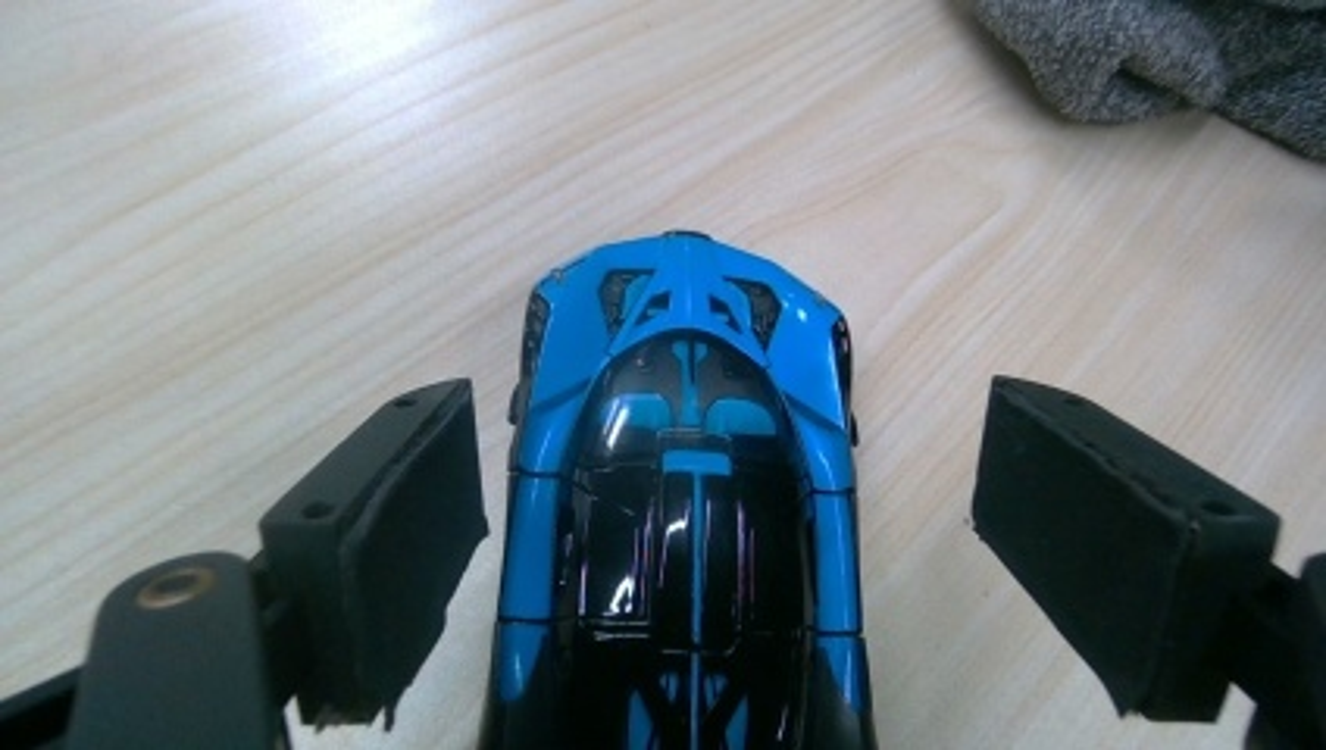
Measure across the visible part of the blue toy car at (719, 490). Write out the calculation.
Physical span ≈ 6.2 cm
Edge pixels: (511, 490), (852, 490)
Span in pixels = 852 − 511 = 341 px
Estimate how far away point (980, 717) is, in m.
0.135
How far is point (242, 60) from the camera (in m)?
0.185
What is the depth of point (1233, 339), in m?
0.182
